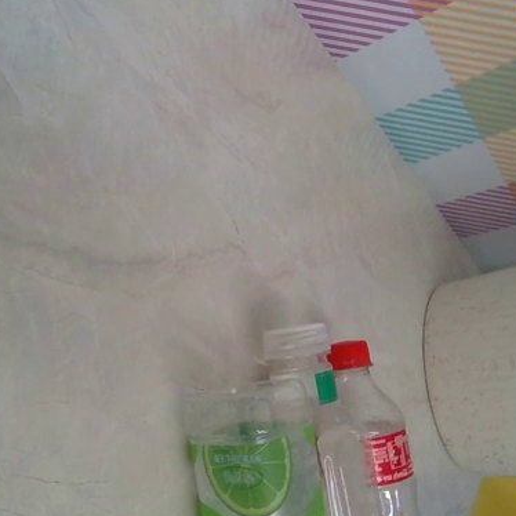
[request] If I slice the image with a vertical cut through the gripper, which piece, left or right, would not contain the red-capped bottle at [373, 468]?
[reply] Left
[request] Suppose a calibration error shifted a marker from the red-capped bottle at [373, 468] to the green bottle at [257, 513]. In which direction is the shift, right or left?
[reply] Left
